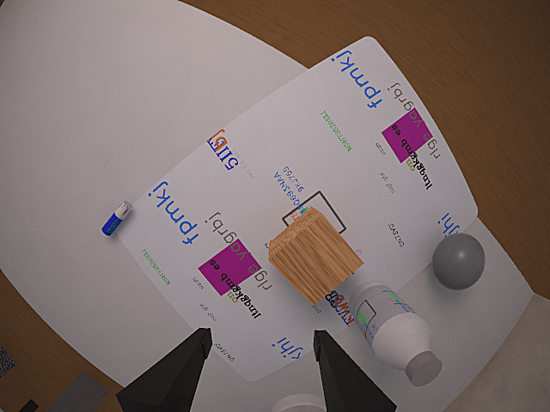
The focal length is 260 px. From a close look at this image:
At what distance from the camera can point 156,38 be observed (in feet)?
0.862

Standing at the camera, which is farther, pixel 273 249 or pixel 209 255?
pixel 209 255

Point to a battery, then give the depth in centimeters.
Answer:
[117,218], 27.1 centimeters

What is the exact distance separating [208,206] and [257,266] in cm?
8.8

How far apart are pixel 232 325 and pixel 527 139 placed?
1.895 m

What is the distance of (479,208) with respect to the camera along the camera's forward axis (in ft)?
3.605

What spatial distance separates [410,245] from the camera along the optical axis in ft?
0.972

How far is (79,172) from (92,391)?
1720mm

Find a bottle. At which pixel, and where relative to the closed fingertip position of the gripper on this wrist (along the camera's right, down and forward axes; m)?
(394, 332), offset (0.114, 0.021, 0.032)

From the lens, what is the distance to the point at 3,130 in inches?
10.43

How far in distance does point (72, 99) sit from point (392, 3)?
1.455 m

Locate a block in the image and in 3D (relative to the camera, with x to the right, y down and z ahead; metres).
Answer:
[313, 256], at (0.034, 0.045, 0.229)

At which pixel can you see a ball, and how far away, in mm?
[458, 261], 237 mm

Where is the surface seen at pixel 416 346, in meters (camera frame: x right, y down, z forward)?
(0.119, 0.119, 0.177)

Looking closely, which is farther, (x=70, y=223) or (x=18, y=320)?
(x=18, y=320)

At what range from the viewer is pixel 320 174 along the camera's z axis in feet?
0.934

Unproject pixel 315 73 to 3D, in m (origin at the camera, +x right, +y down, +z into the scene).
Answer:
(0.047, -0.152, 0.272)

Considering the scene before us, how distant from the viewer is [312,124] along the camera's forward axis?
0.914ft

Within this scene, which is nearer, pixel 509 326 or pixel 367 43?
pixel 367 43

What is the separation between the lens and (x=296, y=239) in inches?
8.96

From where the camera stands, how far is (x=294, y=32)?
3.262ft
